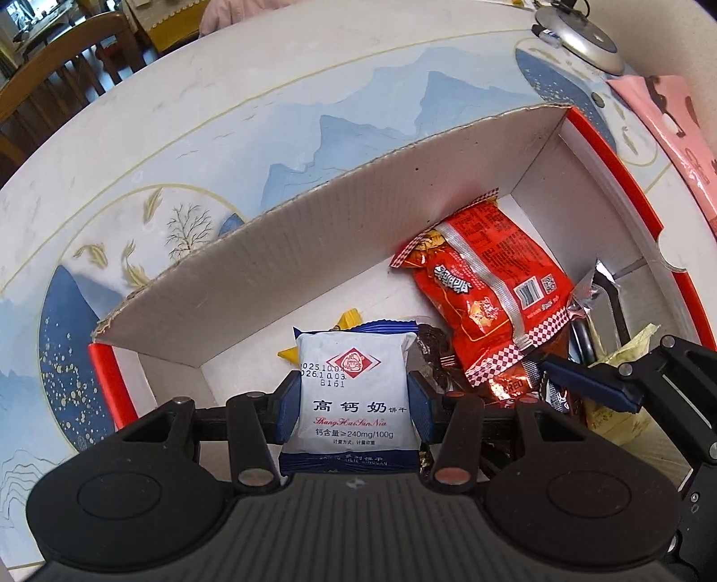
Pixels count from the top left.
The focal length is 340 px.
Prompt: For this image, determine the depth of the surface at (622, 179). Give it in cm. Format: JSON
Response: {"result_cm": 13.6}

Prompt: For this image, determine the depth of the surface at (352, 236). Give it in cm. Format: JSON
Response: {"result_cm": 16.7}

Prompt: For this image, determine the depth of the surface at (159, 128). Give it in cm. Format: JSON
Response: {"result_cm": 26.1}

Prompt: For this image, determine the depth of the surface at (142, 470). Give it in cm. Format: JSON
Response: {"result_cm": 5.3}

